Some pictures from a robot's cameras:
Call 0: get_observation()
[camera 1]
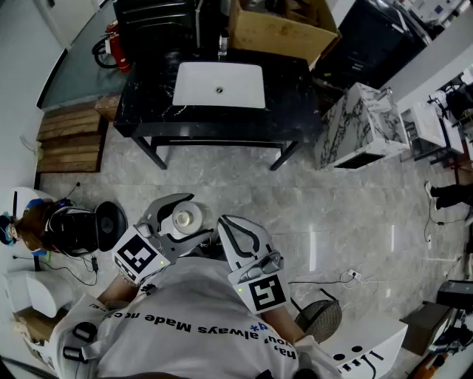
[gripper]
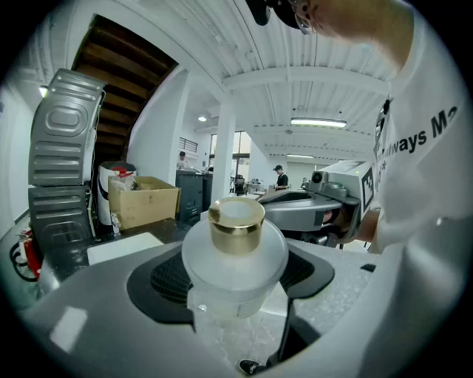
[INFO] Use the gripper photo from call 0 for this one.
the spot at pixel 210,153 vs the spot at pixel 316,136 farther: The spot at pixel 210,153.
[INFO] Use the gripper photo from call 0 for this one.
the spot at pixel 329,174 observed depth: 16 centimetres.
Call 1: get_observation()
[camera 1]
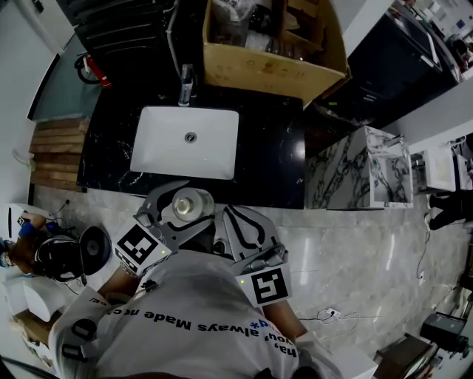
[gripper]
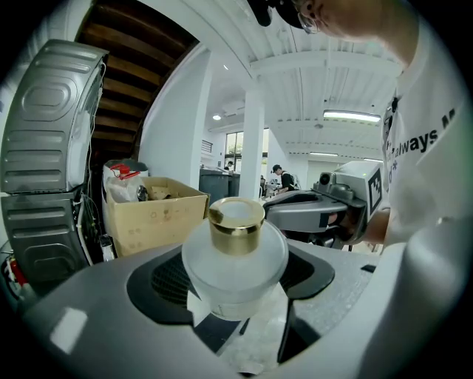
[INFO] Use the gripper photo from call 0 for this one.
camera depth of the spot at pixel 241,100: 199 centimetres.
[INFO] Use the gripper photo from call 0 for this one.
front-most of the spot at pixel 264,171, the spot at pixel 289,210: The spot at pixel 289,210.
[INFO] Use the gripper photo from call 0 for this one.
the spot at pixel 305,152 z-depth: 445 centimetres.
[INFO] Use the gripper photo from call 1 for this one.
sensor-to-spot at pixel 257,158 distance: 147 centimetres.
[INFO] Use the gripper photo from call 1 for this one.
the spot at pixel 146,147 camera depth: 147 centimetres.
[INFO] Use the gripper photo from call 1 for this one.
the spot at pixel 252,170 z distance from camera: 151 centimetres.
